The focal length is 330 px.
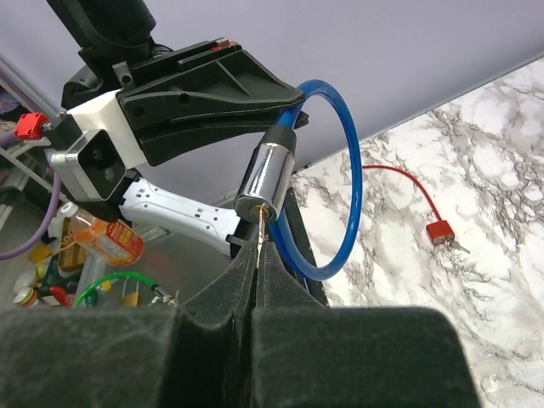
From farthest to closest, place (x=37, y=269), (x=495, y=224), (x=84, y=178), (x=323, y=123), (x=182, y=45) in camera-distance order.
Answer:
(x=37, y=269), (x=323, y=123), (x=182, y=45), (x=495, y=224), (x=84, y=178)

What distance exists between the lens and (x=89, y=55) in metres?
0.278

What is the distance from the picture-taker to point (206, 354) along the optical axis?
0.047 m

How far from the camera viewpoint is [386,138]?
72.9cm

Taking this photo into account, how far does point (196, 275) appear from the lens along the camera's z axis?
2.334ft

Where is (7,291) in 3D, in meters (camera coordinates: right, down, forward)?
(-1.796, 0.579, 2.217)

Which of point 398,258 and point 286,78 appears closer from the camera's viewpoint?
point 398,258

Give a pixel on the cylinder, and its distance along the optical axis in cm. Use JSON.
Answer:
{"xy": [268, 174], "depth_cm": 17.1}

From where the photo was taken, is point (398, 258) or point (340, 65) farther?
point (340, 65)

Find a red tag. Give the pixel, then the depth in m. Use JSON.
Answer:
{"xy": [441, 232], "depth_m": 0.518}

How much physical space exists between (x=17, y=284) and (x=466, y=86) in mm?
2723

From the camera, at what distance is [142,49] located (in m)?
0.272

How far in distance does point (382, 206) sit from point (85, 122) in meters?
0.514

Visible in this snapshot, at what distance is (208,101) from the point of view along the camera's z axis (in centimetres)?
22.6

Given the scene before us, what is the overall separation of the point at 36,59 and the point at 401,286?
718 millimetres

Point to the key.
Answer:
(261, 228)

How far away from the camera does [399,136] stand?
2.349 ft

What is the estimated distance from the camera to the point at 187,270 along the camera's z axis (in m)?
0.732

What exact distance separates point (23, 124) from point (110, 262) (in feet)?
2.153

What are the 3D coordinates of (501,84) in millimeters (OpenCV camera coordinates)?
(471, -251, 683)
